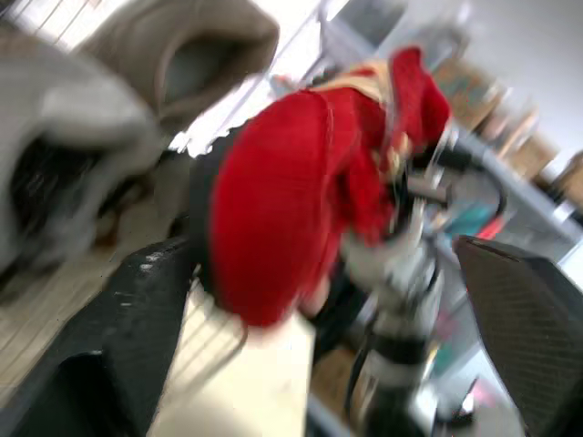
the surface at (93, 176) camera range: 126 millimeters.
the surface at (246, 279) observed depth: 94 millimeters.
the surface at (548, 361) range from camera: 63 millimeters.
